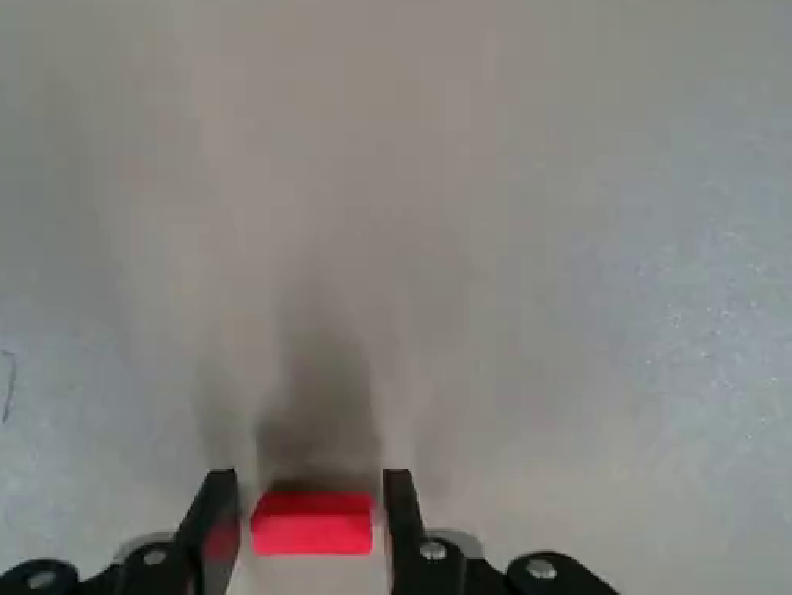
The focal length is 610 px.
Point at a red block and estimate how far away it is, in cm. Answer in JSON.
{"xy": [294, 523], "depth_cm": 15.8}
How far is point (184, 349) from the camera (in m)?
0.17
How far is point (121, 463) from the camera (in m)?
0.17
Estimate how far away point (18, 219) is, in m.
0.16
